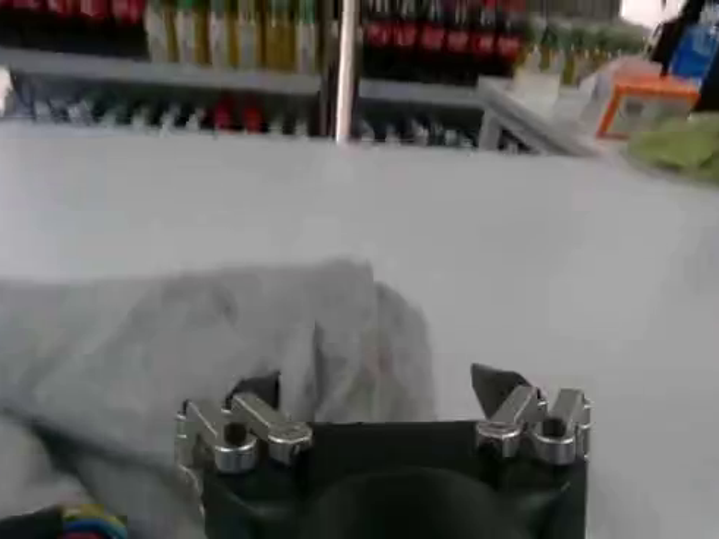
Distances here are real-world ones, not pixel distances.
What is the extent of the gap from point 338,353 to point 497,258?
0.188m

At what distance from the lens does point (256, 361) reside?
0.845ft

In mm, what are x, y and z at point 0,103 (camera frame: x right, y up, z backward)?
(-1011, 467, -1375)

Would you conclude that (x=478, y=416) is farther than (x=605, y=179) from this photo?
No

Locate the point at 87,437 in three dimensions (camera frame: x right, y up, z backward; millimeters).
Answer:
(-119, -73, -210)

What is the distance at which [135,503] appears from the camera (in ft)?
0.628

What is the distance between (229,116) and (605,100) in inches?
36.93

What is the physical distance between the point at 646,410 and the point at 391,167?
0.369 m

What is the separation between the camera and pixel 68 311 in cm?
27.7

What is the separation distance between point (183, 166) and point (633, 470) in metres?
0.454

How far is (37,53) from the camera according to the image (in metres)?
1.150

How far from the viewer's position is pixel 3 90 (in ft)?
4.809

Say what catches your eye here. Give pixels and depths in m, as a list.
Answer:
- shirt (158, 337): 0.265 m

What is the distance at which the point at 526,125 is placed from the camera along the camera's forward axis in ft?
3.171

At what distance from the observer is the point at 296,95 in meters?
1.453

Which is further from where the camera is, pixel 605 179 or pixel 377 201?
pixel 605 179

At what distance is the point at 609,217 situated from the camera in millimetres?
498

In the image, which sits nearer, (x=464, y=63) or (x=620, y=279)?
(x=620, y=279)
